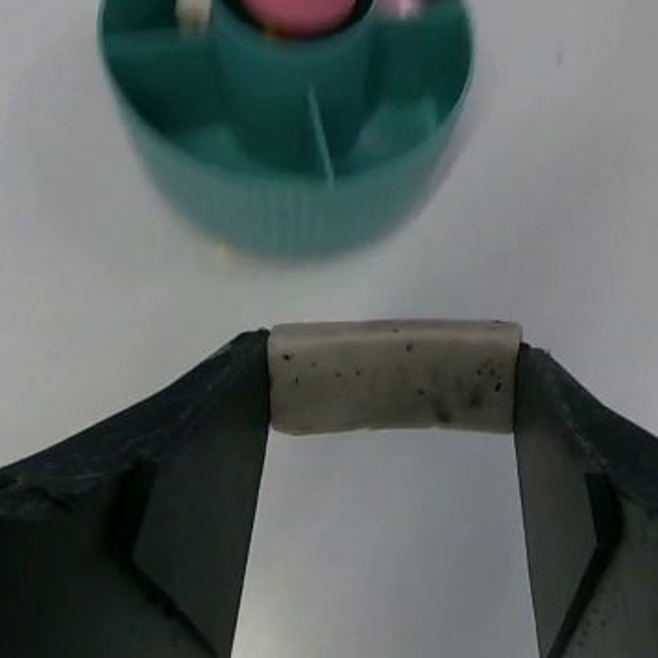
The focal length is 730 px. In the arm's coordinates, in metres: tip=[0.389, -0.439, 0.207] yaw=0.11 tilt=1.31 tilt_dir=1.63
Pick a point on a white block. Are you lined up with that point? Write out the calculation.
White block: at (394, 376)
Going straight down, the gripper lands at: (391, 361)
Error right in the picture ~ 0.000 m
Error up in the picture ~ -0.005 m
Picture right, in the arm's axes = (cos(yaw), sin(yaw)) = (cos(0.11), sin(0.11)) = (0.994, 0.110)
Picture up, in the arm's axes = (-sin(yaw), cos(yaw)) = (-0.110, 0.994)
Move = error right * picture right + error up * picture up = 0.000 * (0.994, 0.110) + (-0.005) * (-0.110, 0.994) = (0.001, -0.005) m
Goal = tip + move = (0.389, -0.439) + (0.001, -0.005) = (0.390, -0.444) m
Length of the move = sqrt(0.001**2 + (-0.005)**2) = 0.005 m
Lined up (within 0.02 m)? 0.005 < 0.02, so yes
